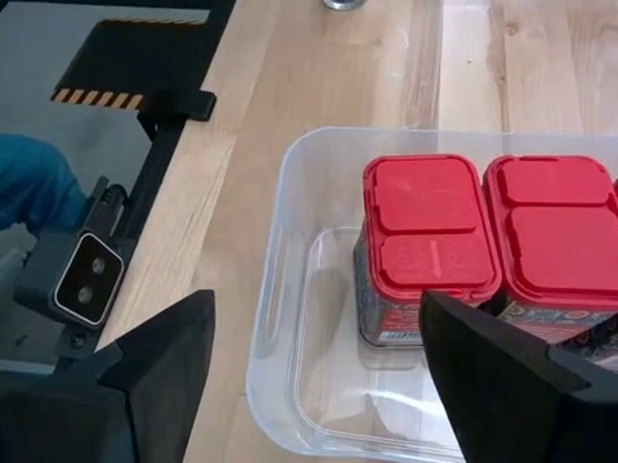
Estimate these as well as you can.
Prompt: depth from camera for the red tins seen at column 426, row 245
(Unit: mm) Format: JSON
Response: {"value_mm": 160}

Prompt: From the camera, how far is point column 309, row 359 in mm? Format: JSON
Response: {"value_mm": 228}

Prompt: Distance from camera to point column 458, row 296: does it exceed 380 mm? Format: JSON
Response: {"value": false}

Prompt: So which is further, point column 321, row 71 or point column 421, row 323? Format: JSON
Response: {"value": "point column 321, row 71"}

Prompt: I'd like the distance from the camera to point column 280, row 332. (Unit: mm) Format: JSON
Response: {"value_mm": 236}

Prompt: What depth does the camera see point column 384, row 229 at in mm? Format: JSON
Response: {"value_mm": 165}

